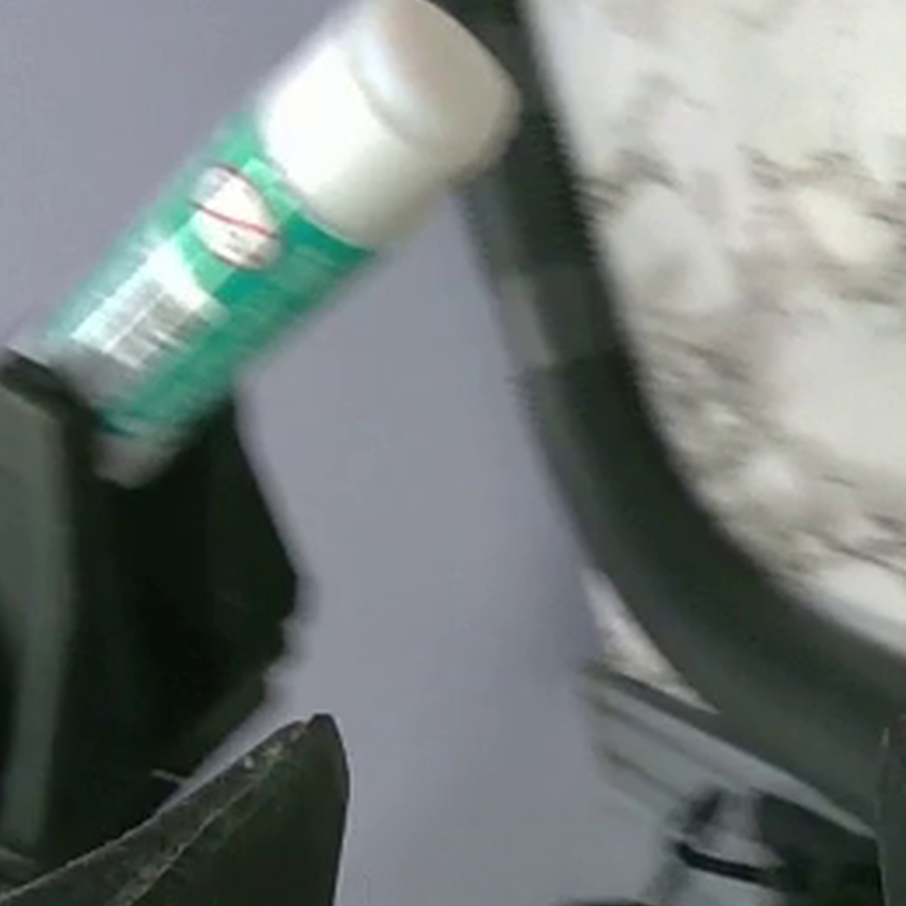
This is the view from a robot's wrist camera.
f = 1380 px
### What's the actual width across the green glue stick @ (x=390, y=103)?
0.018 m.

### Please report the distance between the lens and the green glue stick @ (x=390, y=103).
0.119 m.

